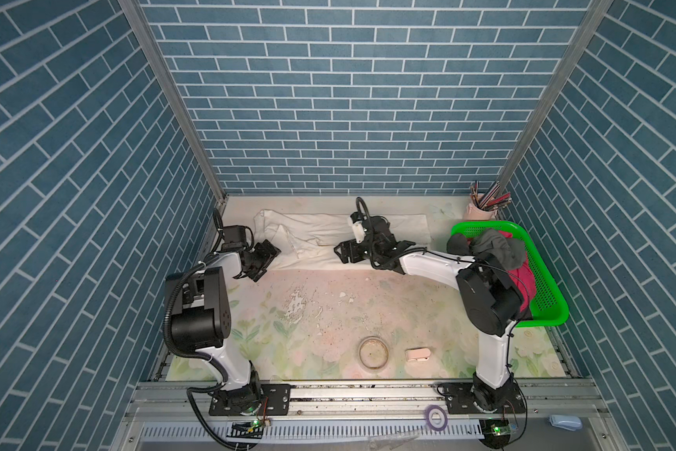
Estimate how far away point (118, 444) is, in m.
0.705
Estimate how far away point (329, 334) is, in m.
0.865
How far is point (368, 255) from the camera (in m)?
0.824
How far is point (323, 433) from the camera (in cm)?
71.2
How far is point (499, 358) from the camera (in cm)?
58.8
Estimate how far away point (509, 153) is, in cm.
111.6
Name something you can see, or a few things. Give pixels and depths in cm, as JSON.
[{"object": "pink pencil cup", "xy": [472, 212], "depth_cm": 106.5}, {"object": "purple tape roll", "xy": [430, 410], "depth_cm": 73.0}, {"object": "pink eraser block", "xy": [412, 354], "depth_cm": 79.9}, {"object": "pale blue computer mouse", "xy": [568, 422], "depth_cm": 70.6}, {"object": "aluminium base rail", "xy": [411, 399], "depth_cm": 76.7}, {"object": "coloured pencils bundle", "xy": [490, 198], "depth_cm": 107.1}]
